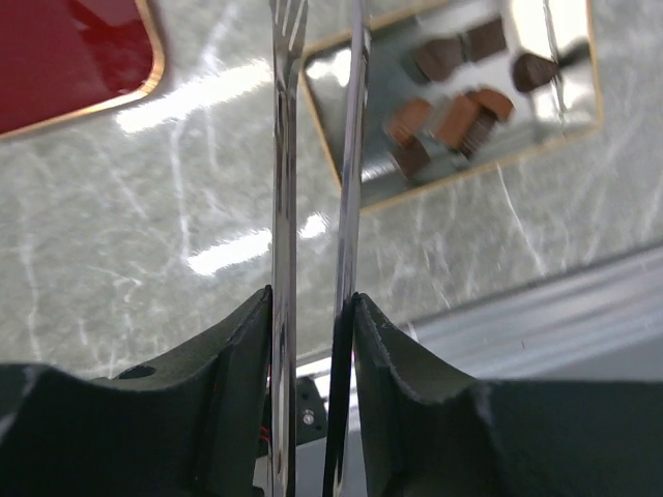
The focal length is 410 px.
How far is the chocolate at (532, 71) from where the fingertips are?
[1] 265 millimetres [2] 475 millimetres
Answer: 1
